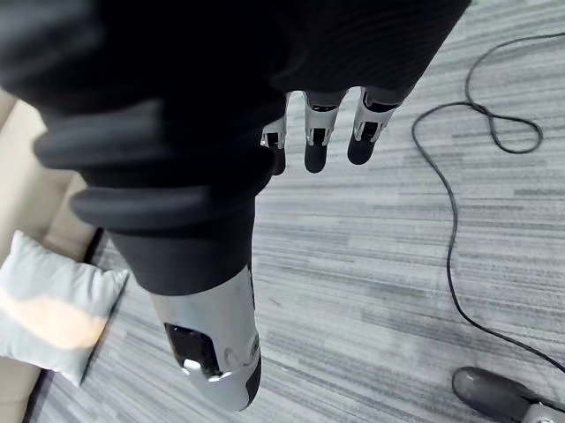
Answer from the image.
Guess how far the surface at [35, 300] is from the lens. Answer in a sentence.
The z-distance from the camera to the surface at [35, 300] is 90.2cm.
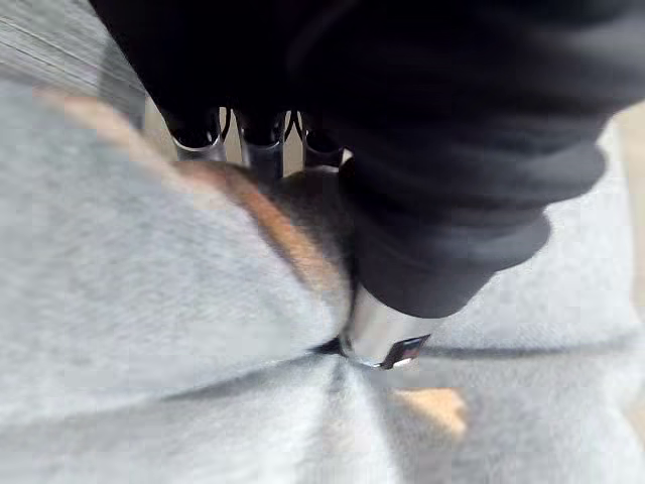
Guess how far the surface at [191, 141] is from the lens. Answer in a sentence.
The z-distance from the camera to the surface at [191, 141] is 11.6cm.
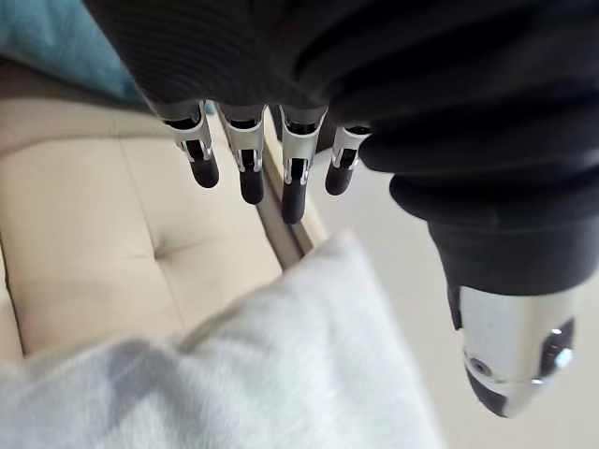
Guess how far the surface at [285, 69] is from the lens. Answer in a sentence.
The z-distance from the camera to the surface at [285, 69] is 6.4cm.
